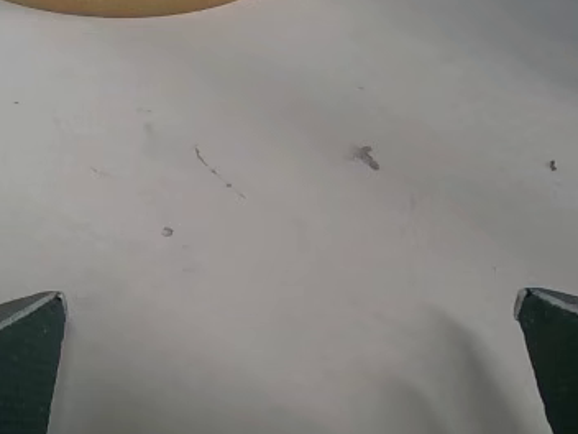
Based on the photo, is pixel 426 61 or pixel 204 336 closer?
pixel 204 336

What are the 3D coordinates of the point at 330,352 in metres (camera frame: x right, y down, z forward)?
(0.007, 0.024, 0.114)

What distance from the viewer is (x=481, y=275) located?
0.430ft

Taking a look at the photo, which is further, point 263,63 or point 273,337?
point 263,63

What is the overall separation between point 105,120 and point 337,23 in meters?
0.085

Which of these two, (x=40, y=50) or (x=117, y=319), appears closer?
(x=117, y=319)

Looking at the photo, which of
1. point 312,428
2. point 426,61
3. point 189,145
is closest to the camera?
point 312,428

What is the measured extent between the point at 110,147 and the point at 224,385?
6.5cm

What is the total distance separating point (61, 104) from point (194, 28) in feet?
0.174

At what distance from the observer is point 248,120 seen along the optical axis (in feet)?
0.522

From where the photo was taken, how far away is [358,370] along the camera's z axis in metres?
0.110

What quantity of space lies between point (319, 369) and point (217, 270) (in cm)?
2.8

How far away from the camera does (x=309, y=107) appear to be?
0.547 feet

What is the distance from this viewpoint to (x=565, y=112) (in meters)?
0.183

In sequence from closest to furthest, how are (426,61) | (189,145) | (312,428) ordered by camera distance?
(312,428) < (189,145) < (426,61)

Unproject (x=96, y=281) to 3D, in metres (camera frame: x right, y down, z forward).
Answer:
(-0.036, 0.012, 0.117)

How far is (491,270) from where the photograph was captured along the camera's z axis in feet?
0.434

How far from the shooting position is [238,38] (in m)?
0.189

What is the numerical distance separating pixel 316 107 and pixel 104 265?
72 millimetres

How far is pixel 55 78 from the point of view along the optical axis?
16.2 centimetres

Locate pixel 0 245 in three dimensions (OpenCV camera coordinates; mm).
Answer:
(-55, 5, 119)

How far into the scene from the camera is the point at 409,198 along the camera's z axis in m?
0.145
